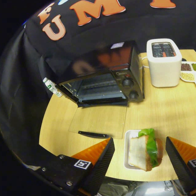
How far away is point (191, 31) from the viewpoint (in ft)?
0.977

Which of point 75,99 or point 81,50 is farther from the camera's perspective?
point 81,50

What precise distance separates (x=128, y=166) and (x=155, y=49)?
0.505 meters

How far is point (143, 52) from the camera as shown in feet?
2.028

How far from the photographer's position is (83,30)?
605 millimetres

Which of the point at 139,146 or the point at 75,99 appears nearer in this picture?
the point at 139,146

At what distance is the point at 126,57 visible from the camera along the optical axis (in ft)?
0.927

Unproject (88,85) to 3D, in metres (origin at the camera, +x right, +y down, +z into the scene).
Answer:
(-0.051, -0.070, 0.526)

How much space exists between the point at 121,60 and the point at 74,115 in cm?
38.4

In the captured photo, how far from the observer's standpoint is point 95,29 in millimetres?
573

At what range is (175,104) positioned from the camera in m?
0.292

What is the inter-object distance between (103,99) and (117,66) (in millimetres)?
197

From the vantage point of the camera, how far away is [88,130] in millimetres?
428

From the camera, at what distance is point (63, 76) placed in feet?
1.368

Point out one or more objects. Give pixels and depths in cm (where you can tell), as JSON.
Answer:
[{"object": "black toaster oven", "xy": [105, 76]}, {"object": "white slot toaster", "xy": [164, 63], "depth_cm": 25.5}, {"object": "small bottle", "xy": [52, 87], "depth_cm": 65.6}, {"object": "small white tray", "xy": [128, 146]}, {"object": "wooden table", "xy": [185, 115], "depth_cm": 24.9}, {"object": "sandwich", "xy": [145, 150], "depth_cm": 16.9}]

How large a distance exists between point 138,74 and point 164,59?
4.33 inches

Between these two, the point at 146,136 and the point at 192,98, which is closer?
the point at 146,136

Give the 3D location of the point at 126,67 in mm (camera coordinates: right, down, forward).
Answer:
(71, -94, 251)
